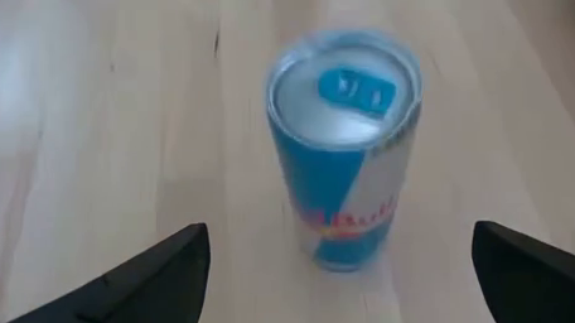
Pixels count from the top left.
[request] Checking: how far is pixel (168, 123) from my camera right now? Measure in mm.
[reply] Maybe 309 millimeters.
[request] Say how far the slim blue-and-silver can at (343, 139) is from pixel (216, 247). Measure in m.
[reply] Around 0.148 meters, point to point.
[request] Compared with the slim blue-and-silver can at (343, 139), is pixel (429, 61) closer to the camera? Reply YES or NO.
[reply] NO
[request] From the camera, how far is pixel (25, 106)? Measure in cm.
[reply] About 33.5 centimeters.
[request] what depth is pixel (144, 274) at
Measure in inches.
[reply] I'd estimate 3.0 inches.
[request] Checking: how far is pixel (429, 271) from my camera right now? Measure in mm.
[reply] Maybe 232 millimeters.
